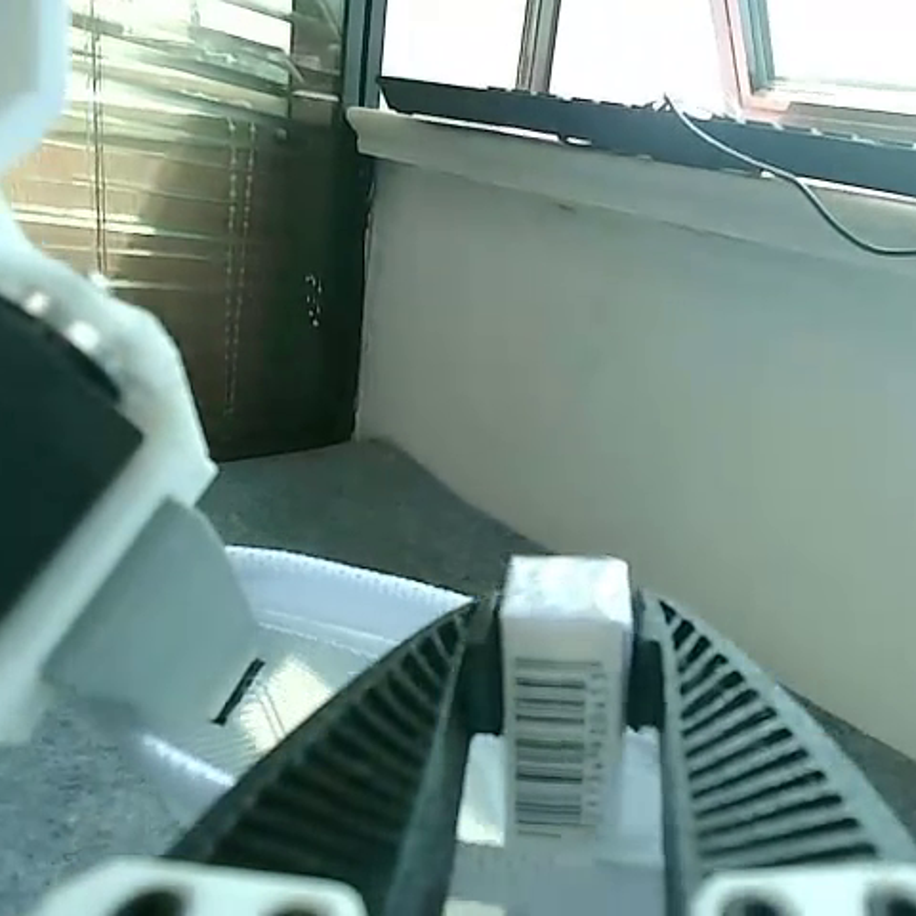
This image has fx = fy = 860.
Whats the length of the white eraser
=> About 4.1 cm
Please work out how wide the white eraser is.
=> About 1.7 cm
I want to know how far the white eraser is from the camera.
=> About 11.9 cm
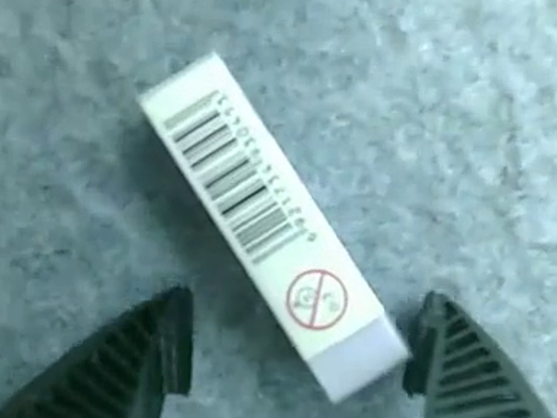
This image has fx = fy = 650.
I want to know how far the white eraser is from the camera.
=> About 10.7 cm
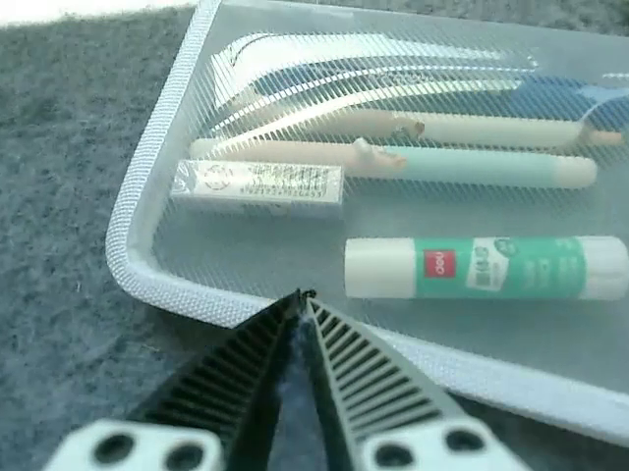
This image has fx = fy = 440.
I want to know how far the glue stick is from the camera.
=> About 13.9 cm
